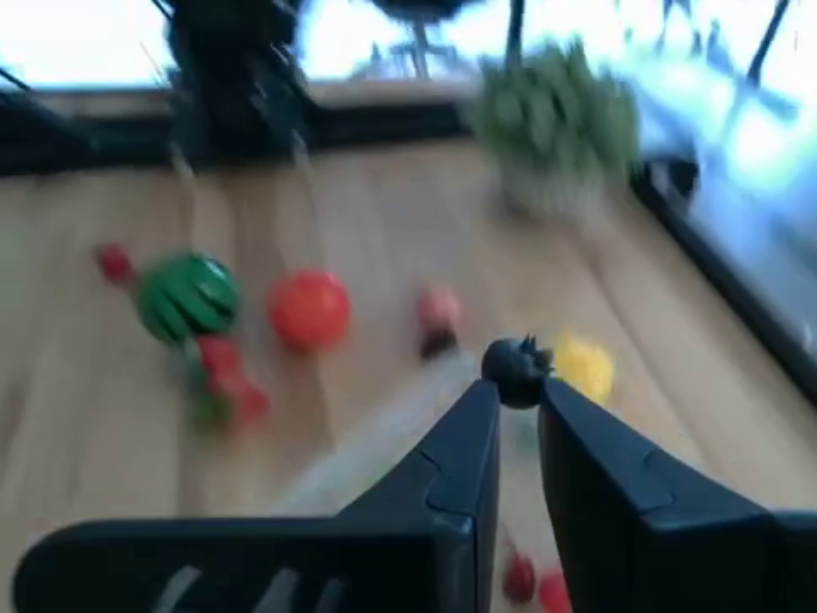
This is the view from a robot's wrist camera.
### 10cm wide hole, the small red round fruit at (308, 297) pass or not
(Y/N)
Y

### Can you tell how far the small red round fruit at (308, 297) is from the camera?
About 36.7cm

